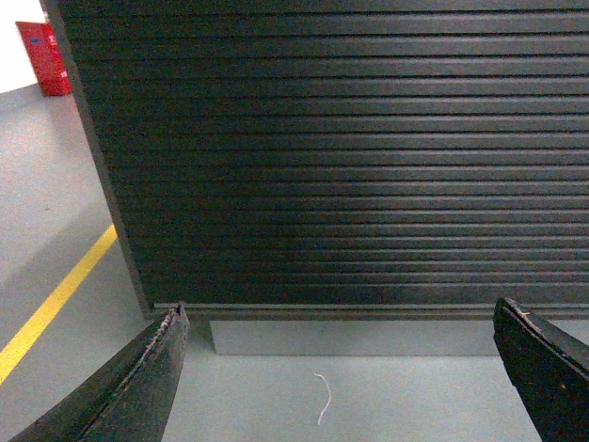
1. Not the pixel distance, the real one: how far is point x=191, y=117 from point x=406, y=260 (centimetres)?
It's about 38.0cm.
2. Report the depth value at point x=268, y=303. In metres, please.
It's about 0.653m away.
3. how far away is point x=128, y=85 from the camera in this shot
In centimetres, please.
About 47.9cm.
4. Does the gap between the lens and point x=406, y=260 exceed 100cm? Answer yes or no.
No.
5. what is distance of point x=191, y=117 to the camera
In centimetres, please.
Around 49.2cm.
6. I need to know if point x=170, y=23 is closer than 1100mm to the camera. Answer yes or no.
Yes.
